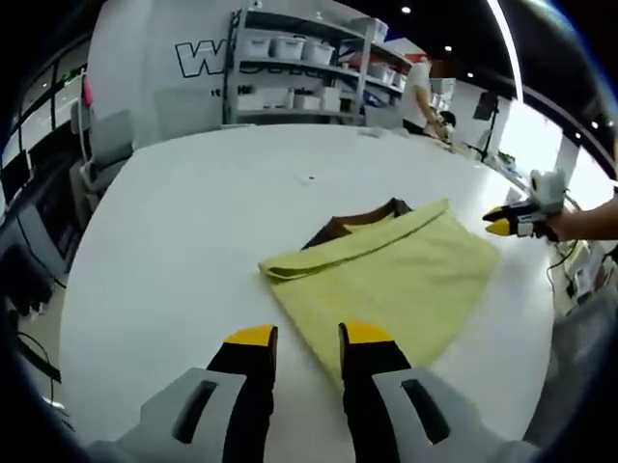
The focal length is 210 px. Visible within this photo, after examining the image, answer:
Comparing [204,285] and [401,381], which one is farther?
[204,285]

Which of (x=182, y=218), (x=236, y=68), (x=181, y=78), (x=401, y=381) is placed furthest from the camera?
(x=181, y=78)

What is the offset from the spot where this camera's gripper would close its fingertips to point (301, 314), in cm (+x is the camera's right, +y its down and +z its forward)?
(-0.7, 2.4, 4.9)

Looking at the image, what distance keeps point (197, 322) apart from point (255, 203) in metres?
0.210

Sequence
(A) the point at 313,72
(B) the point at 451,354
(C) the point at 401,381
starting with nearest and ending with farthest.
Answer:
(C) the point at 401,381, (B) the point at 451,354, (A) the point at 313,72

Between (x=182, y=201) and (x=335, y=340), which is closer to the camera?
(x=335, y=340)

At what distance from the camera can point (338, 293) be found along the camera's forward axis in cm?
19.2

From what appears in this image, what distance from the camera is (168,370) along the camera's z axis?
111mm

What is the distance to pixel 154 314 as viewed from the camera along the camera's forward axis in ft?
0.486

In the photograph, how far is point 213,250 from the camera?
0.230 m

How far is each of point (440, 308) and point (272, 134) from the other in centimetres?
74.2

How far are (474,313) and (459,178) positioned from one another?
26.06 inches

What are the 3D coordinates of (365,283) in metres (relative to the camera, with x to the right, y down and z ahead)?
(0.055, 0.054, 0.206)

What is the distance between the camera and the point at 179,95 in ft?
2.819

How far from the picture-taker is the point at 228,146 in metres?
0.557

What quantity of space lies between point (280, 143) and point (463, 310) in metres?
0.634

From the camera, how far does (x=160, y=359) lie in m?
0.117

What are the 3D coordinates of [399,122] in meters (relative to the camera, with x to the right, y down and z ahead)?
(0.678, -0.852, 1.351)

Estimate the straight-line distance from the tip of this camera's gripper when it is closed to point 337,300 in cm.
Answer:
6.8

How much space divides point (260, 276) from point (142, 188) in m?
0.368

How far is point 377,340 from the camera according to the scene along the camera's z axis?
0.274 feet

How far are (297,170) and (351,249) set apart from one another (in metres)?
0.268

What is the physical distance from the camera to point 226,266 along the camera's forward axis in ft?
0.703

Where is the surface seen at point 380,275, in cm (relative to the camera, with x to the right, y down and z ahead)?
(7.6, 4.9, 21.8)

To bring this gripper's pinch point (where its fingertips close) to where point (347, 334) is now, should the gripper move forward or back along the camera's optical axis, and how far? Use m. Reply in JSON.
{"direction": "back", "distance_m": 0.033}

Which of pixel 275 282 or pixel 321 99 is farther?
pixel 321 99

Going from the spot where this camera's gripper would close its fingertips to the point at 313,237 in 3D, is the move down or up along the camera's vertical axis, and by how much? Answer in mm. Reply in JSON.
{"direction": "up", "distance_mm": 42}
